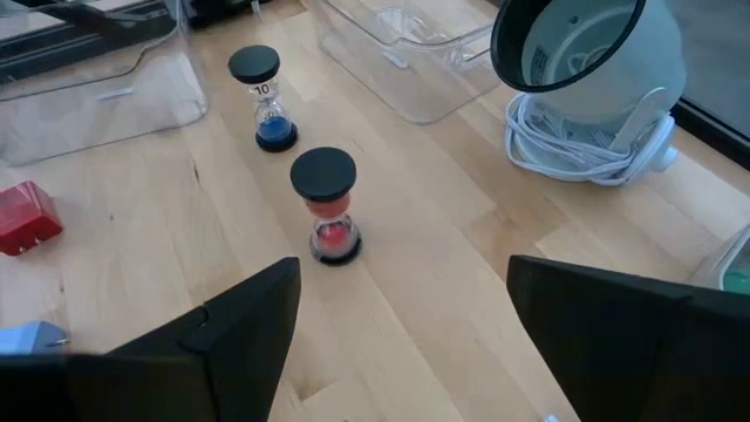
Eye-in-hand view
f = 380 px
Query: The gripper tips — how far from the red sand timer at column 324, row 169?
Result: 171 mm
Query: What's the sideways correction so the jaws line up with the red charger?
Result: left: 321 mm
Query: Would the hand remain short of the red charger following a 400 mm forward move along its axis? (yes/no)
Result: no
